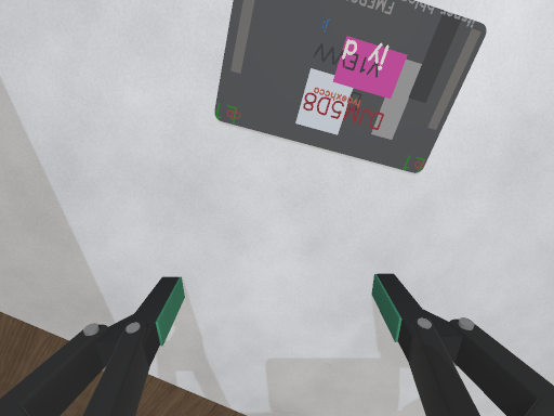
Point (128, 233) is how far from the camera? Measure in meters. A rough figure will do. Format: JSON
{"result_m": 0.12}
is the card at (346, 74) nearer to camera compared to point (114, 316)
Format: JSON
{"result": true}
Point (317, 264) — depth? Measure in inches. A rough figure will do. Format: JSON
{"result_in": 5}
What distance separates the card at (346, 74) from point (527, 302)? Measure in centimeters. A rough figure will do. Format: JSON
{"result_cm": 15}
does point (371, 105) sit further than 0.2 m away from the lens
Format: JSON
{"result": false}
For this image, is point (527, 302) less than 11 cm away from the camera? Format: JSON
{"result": false}
